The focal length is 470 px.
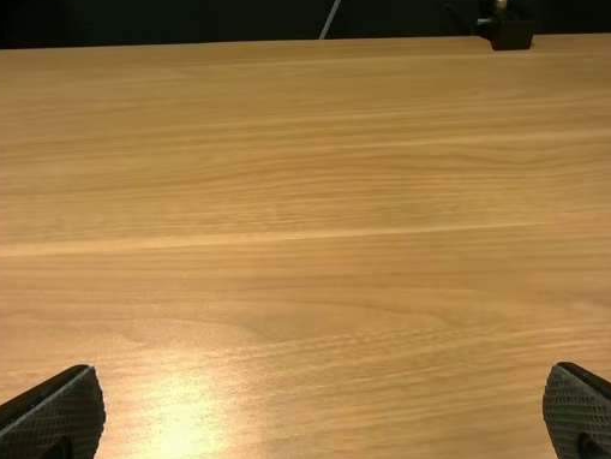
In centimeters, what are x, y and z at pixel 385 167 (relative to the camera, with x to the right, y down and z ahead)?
(6.4, -4.9, 37.1)

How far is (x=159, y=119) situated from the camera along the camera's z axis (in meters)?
0.43

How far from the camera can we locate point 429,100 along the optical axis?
1.489ft

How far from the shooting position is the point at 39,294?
28.0cm

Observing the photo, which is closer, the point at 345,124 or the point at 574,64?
the point at 345,124

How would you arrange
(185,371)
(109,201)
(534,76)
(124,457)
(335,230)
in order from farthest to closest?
(534,76), (109,201), (335,230), (185,371), (124,457)

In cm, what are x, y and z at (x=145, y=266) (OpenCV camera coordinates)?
(-9.9, 2.3, 29.6)

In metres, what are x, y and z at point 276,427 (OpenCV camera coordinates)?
(-0.013, 0.091, 0.217)

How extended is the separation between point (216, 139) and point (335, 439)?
0.897 ft

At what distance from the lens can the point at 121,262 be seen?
11.77 inches

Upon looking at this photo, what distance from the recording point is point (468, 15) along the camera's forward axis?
59.8cm

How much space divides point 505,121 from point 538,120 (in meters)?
0.03

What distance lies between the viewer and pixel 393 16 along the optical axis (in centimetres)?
59.4

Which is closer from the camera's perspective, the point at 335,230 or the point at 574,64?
the point at 335,230

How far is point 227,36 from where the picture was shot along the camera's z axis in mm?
595

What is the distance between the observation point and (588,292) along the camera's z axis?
0.891 ft

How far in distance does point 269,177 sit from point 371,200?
8.1 cm

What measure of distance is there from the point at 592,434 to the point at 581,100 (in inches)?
18.75

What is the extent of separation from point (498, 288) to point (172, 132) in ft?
0.97

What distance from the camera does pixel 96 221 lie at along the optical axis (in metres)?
0.33

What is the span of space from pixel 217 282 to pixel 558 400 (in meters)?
0.23

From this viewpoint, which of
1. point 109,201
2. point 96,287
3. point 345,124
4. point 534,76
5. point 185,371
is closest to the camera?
point 185,371

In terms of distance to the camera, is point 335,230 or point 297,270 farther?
point 335,230
